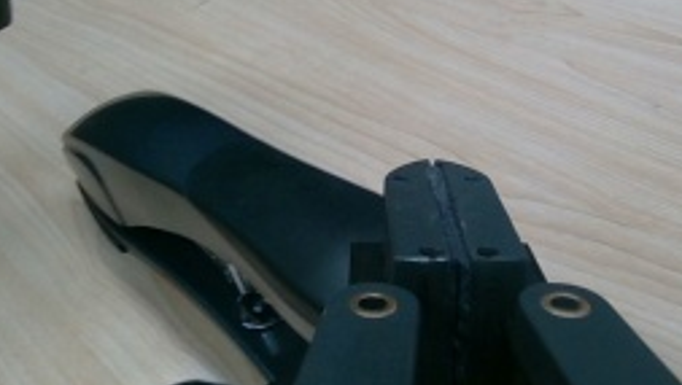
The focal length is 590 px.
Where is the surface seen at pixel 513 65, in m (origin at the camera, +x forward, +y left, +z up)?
(0.329, -0.100, 0.073)

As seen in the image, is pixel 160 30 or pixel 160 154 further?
pixel 160 30

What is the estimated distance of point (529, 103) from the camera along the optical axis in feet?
1.00

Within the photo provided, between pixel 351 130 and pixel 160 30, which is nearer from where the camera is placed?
pixel 351 130

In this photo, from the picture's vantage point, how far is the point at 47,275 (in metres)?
0.28

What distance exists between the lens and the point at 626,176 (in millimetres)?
259

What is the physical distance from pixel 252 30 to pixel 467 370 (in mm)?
365

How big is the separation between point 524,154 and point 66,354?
21.9cm

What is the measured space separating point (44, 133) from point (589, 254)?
30.8 centimetres

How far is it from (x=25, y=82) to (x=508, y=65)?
0.32 meters

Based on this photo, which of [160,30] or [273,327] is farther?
[160,30]

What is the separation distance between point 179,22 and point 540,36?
252mm

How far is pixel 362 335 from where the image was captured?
54 mm

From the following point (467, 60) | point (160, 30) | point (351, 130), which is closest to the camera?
point (351, 130)

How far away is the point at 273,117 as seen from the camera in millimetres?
332

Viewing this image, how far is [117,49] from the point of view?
0.41 m

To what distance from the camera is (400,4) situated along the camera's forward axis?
1.301 ft

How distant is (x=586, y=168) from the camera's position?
0.875 feet

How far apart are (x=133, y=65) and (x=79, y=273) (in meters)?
0.17

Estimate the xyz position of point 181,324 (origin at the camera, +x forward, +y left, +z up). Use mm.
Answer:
(246, 64, -54)

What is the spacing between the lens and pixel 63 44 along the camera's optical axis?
43.2cm

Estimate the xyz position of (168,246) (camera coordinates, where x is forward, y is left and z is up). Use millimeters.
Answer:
(254, 72, -23)

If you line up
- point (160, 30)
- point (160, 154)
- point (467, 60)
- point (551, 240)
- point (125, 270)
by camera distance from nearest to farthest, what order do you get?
point (160, 154)
point (551, 240)
point (125, 270)
point (467, 60)
point (160, 30)
